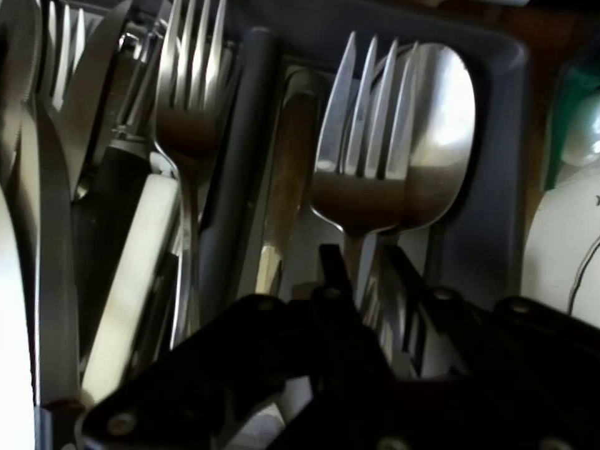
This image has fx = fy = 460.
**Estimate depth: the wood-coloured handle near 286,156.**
Around 0.208 metres.

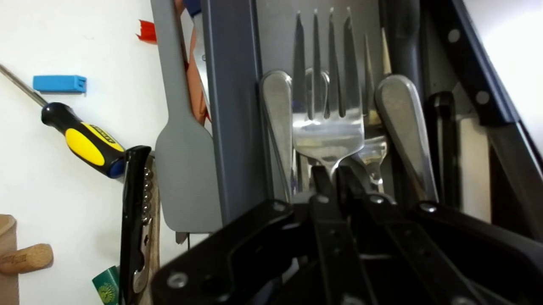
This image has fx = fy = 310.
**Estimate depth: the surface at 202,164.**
Around 0.235 metres.

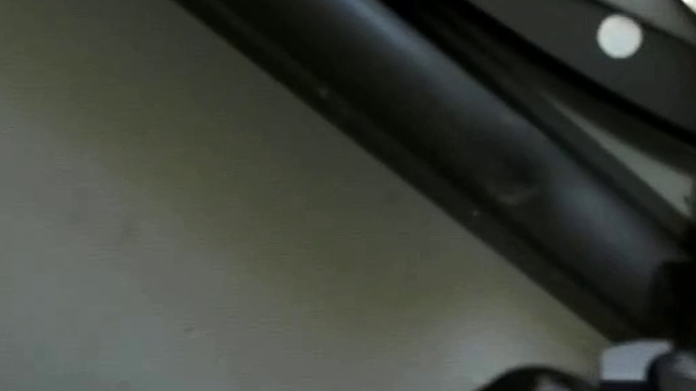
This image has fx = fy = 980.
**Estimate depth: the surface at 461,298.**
Around 0.174 metres.

